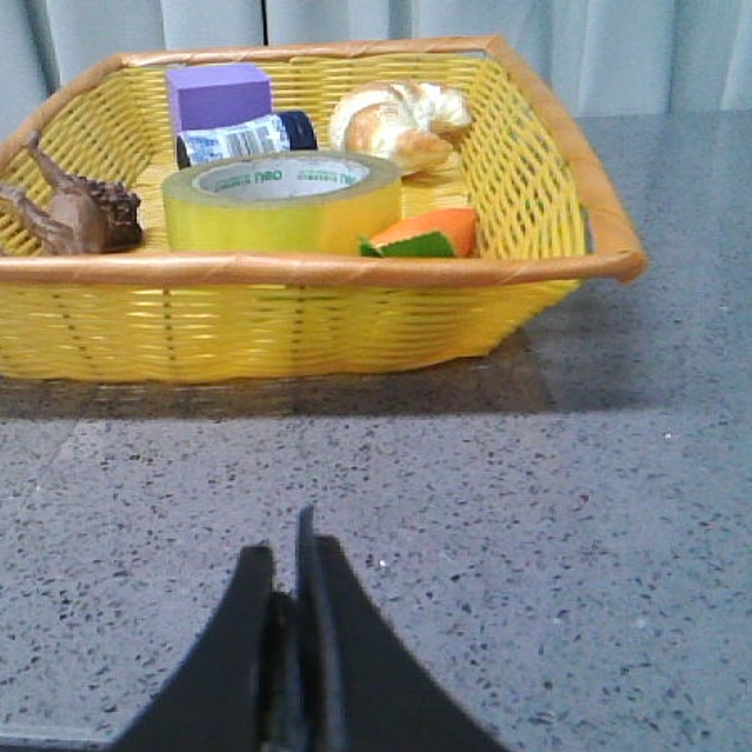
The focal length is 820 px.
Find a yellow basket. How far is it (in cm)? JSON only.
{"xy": [150, 312], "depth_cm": 29.3}
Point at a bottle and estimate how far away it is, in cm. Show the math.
Pixel: (279, 132)
Edges: (175, 147), (312, 128)
Size in pixels = √((312 - 175)² + (147 - 128)²) = 138 px
Actual size ≈ 8.2 cm
Depth = focal length × actual size / size in pixels = 820 × 8.2 / 138 = 48.7 cm
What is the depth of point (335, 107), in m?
0.531
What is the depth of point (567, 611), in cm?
21.1
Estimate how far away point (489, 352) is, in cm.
33.6
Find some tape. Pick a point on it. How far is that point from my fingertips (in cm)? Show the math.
Where the fingertips would meet: at (297, 606), depth ≈ 11.7 cm
Tape: at (305, 200), depth ≈ 33.9 cm
Forward = object depth - fingertip depth = 33.9 - 11.7 = 22.2 cm
Right of the fingertips ≈ 0.9 cm
Down from the fingertips ≈ -10.6 cm
Total distance = √(forward² + right² + down²) = √(22.2² + 0.9² + (-10.6)²) = 24.6 cm
